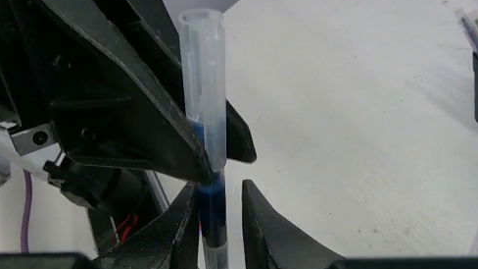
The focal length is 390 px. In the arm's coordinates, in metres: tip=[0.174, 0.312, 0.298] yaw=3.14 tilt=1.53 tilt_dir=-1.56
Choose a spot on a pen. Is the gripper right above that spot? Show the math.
Pen: pixel (203, 40)
Where the gripper would land: (221, 179)
Gap right in the picture: about 0.029 m, after correcting for the viewing angle (in raw pixels, the point is left of the landing spot)
Gap up in the picture: about -0.004 m
Picture right, in the arm's axes = (cos(yaw), sin(yaw)) = (cos(3.14), sin(3.14)) = (-1.000, 0.002)
Picture up, in the arm's axes = (-sin(yaw), cos(yaw)) = (-0.002, -1.000)
Move = gap right * picture right + gap up * picture up = 0.029 * (-1.000, 0.002) + (-0.004) * (-0.002, -1.000) = (-0.029, 0.004) m
Goal = tip + move = (0.174, 0.312) + (-0.029, 0.004) = (0.145, 0.316) m
Distance to move = sqrt((-0.029)^2 + 0.004^2) = 0.029 m
Lined up (within 0.02 m)? 0.029 >= 0.02, so no
